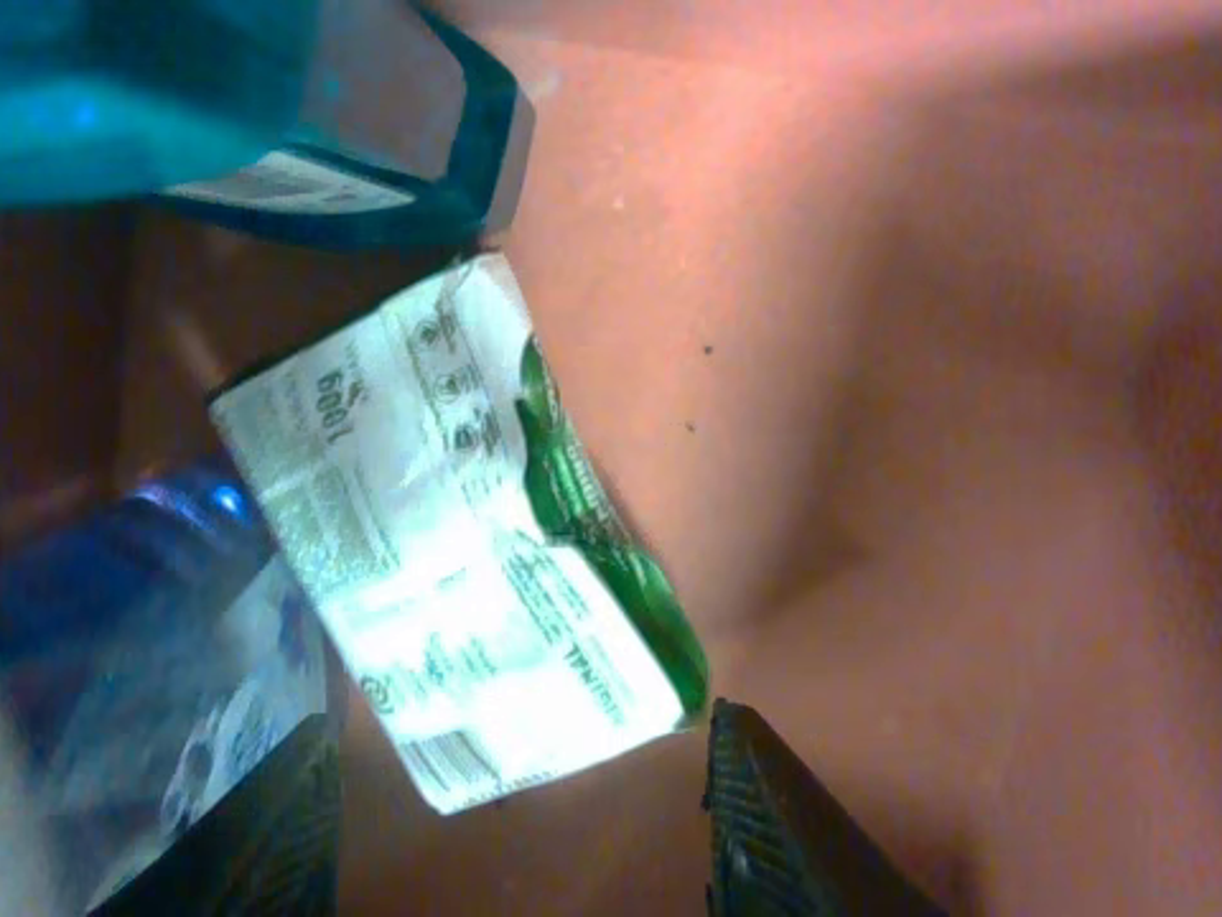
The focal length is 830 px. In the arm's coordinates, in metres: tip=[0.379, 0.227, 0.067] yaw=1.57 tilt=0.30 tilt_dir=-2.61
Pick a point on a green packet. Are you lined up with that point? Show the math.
Green packet: at (482, 576)
Where the gripper would land: (531, 636)
Error right in the image ≈ -0.008 m
Error up in the image ≈ 0.009 m
Image right, in the arm's axes = (cos(yaw), sin(yaw)) = (cos(1.57), sin(1.57)) = (0.001, 1.000)
Image up, in the arm's axes = (-sin(yaw), cos(yaw)) = (-1.000, 0.001)
Move = error right * image right + error up * image up = -0.008 * (0.001, 1.000) + 0.009 * (-1.000, 0.001) = (-0.009, -0.008) m
Target = tip + move = (0.379, 0.227) + (-0.009, -0.008) = (0.370, 0.219) m
Length of the move = sqrt((-0.009)^2 + (-0.008)^2) = 0.012 m
Lined up (within 0.02 m)? 0.012 < 0.02, so yes
